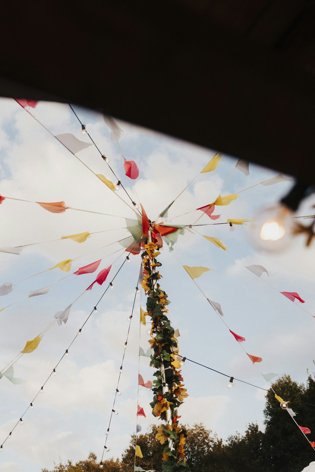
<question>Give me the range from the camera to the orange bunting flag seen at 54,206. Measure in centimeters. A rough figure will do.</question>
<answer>around 271cm</answer>
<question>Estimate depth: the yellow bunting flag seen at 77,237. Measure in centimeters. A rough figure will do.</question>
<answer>around 295cm</answer>
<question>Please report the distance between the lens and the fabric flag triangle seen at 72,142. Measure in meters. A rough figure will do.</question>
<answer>around 2.26m</answer>
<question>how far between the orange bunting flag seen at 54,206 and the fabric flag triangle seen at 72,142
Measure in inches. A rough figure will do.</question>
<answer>around 24in</answer>
